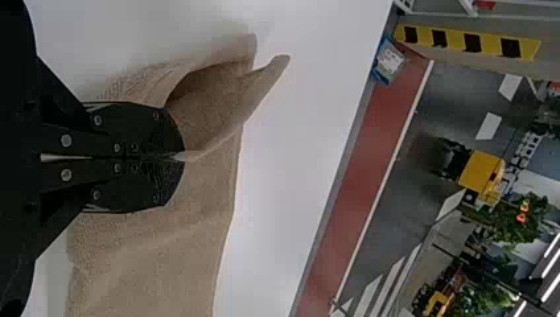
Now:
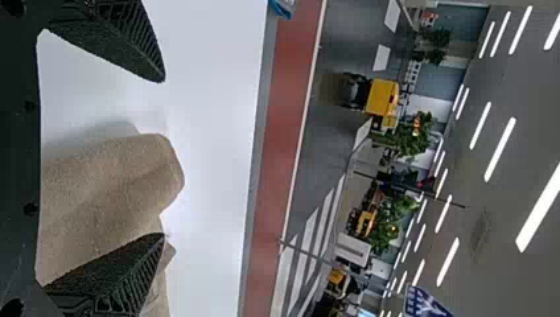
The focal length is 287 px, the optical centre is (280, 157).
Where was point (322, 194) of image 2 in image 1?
[391, 259]
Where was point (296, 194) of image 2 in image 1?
[360, 255]
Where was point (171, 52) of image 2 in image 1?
[248, 175]
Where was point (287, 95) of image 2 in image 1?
[370, 155]
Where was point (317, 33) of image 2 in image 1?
[415, 98]
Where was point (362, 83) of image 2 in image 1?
[459, 153]
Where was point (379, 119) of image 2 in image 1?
[474, 193]
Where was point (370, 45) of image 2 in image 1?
[477, 113]
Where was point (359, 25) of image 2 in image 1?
[467, 92]
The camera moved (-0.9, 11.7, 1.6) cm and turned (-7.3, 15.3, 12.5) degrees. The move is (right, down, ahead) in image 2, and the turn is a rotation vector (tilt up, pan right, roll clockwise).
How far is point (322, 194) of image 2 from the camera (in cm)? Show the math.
Same point in image 1: (391, 259)
Lens distortion: small
Without the rotation = (391, 259) rotated by (7.3, -15.3, -12.5) degrees = (321, 198)
Disparity in y = 198 - 194 = 4 px, too small to triangulate
Depth ≈ 535.2 cm
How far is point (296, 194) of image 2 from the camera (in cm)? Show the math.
Same point in image 1: (360, 255)
Lens distortion: small
Without the rotation = (360, 255) rotated by (7.3, -15.3, -12.5) degrees = (295, 202)
Disparity in y = 202 - 194 = 8 px, too small to triangulate
Depth ≈ 383.6 cm
